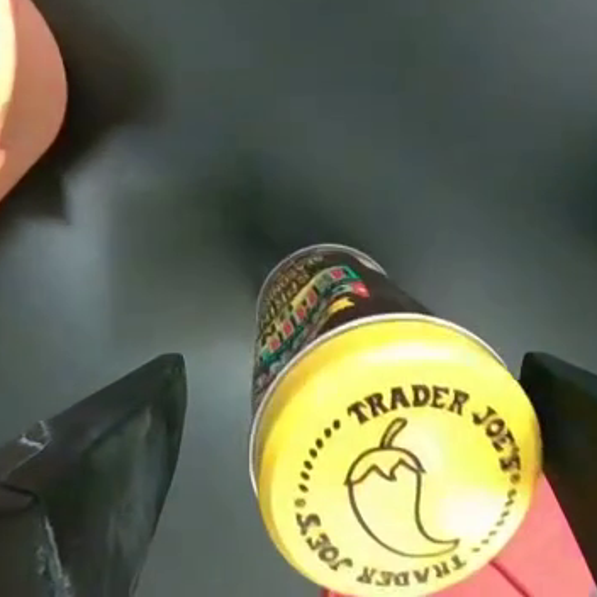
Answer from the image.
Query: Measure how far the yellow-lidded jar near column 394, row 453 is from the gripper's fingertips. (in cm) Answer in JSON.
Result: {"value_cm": 2.5}
